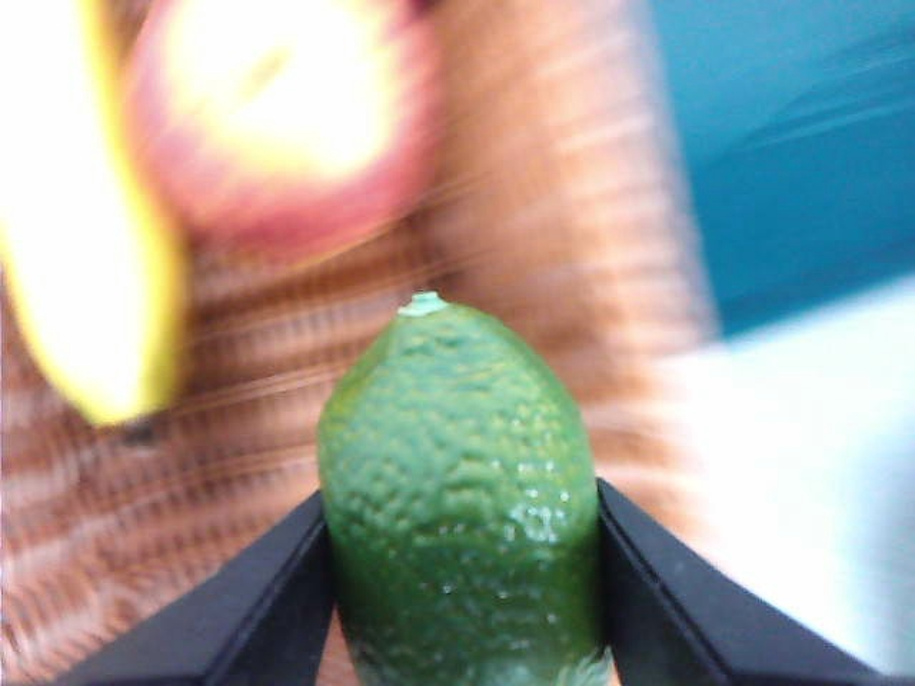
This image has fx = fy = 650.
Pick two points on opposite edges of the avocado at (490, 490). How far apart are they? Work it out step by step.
True size ≈ 4.3 cm
Edge pixels: (323, 504), (595, 482)
Size in pixels = √((595 - 323)² + (504 - 482)²) = 273 px
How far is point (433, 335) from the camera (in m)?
0.101
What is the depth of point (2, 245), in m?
0.161
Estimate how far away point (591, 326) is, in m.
0.149
